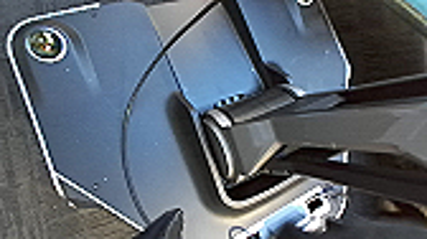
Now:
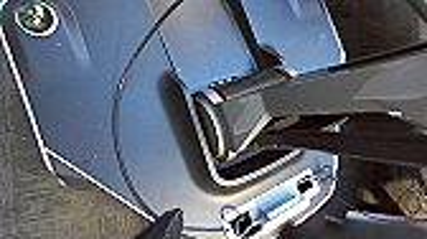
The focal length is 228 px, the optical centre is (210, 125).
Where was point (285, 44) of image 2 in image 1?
[291, 61]
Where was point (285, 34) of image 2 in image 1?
[290, 53]
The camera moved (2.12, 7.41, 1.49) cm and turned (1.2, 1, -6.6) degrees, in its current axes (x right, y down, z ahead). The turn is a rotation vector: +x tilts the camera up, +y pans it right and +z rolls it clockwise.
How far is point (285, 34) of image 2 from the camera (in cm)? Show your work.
Match in image 1: (290, 53)
Lens distortion: small
Corrected for the turn = (290, 53) rotated by (-1.2, -1, 6.6) degrees = (292, 68)
Shift in y = 68 - 34 = 34 px
Pixels from centre = 68 - 125 = -57 px
Depth = (focal length * move down - pixels from centre * move ahead) / shift = (228 * 7.41 - (-57) * 1.49) / 34 = (1689.48 - (-84.93)) / 34 = 1774.41 / 34 = 52.2 cm
